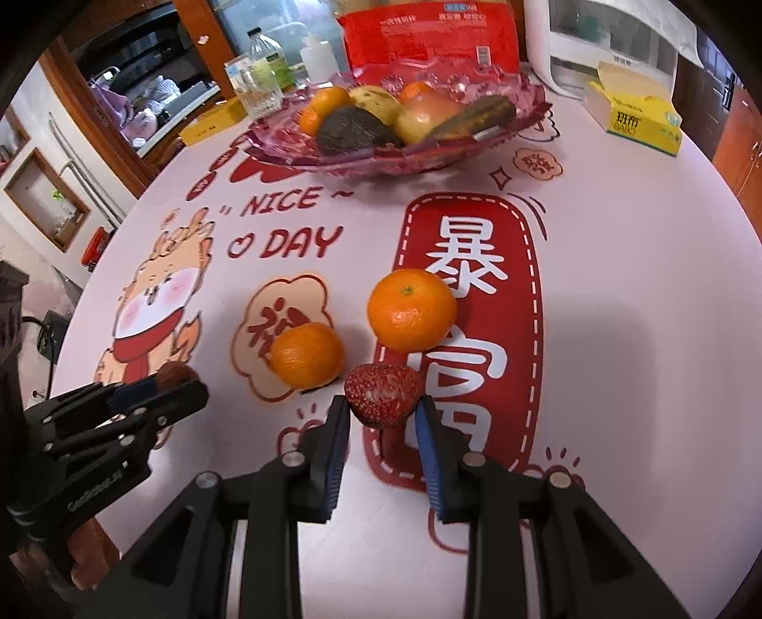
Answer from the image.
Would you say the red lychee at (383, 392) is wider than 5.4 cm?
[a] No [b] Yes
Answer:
[a] No
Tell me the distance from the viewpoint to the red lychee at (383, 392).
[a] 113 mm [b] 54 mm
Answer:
[a] 113 mm
